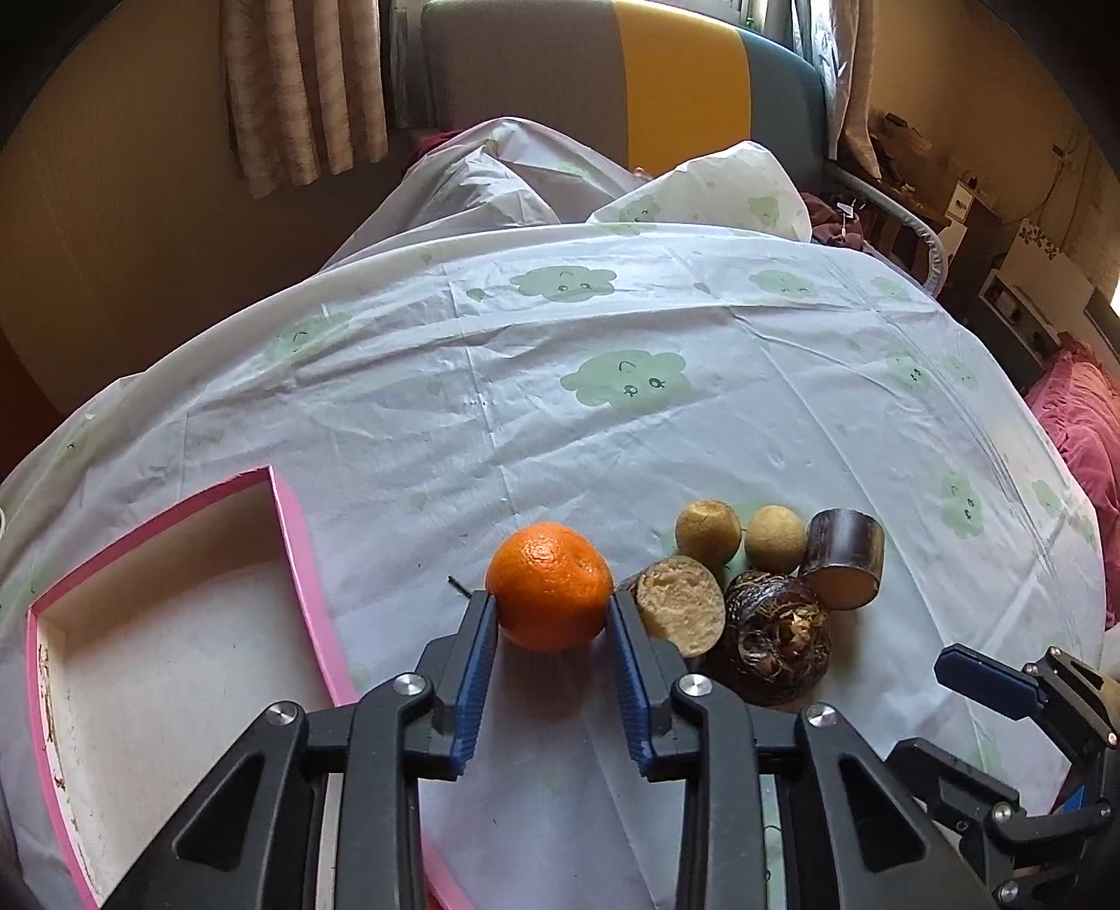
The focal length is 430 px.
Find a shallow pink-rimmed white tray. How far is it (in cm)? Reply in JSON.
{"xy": [196, 620], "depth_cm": 12.6}
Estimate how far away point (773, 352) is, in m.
0.227
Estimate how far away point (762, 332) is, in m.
0.238
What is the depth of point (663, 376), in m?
0.209
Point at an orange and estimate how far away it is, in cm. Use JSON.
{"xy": [550, 582], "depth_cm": 11.6}
